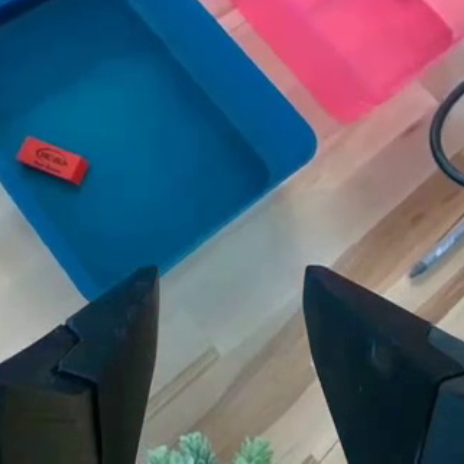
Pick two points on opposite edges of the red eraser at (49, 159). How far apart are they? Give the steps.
Actual span ≈ 5.1 cm
Opposite edges: (21, 148), (85, 173)
Span in pixels = √((85 − 21)² + (173 − 148)²) = 69 px
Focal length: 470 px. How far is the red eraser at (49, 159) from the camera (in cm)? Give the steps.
Depth = focal length × actual span / span in pixels = 470 × 5.1 / 69 = 34.7 cm
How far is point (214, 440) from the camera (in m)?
0.322
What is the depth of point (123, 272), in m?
0.341
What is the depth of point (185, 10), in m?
0.352
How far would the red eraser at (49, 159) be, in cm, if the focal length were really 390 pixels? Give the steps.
Depth = focal length × actual span / span in pixels = 390 × 5.1 / 69 = 28.8 cm
